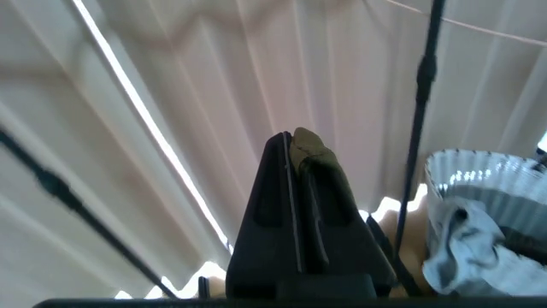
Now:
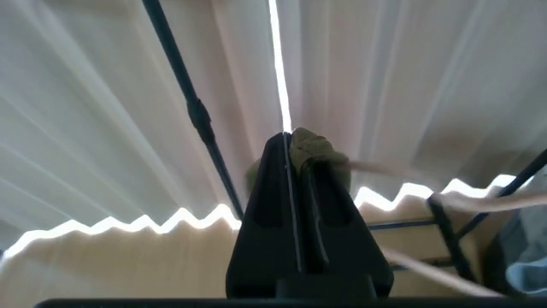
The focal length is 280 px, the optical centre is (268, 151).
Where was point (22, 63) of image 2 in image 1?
out of view
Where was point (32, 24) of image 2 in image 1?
out of view
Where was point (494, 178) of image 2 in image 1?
[417, 188]
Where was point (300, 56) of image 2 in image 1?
[167, 111]
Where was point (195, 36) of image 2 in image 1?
[62, 111]
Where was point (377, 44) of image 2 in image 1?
[234, 87]
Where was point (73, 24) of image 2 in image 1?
out of view
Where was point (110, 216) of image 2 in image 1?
out of view
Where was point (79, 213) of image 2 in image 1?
out of view
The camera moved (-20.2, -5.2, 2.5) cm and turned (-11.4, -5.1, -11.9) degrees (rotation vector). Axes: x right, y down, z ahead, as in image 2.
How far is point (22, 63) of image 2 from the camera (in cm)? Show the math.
Match in image 1: out of view, so can't triangulate
Depth: about 61.5 cm
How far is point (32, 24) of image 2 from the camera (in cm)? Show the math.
Match in image 1: out of view, so can't triangulate
Depth: about 55.4 cm
